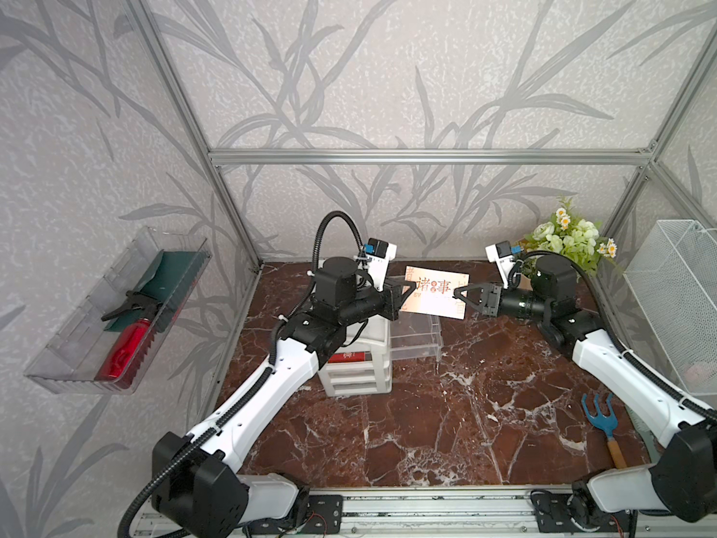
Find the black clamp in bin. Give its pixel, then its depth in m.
(135, 301), 0.672 m
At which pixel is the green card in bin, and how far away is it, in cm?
(179, 273), 69.8 cm
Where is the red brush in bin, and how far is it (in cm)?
(127, 349), 59.8 cm
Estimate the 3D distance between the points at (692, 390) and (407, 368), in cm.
62.9
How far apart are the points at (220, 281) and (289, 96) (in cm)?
56.1
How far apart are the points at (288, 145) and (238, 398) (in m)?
0.729
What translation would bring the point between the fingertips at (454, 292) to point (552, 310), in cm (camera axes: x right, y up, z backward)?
15.5, -3.0, 12.3
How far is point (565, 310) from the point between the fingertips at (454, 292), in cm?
21.5
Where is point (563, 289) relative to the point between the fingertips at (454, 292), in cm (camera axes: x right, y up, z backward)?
16.7, 0.6, 14.1
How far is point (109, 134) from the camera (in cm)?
67.6
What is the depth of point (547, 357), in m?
0.999
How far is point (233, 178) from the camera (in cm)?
102.4
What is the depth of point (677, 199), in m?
0.867
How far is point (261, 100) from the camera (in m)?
0.870
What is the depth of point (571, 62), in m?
0.813
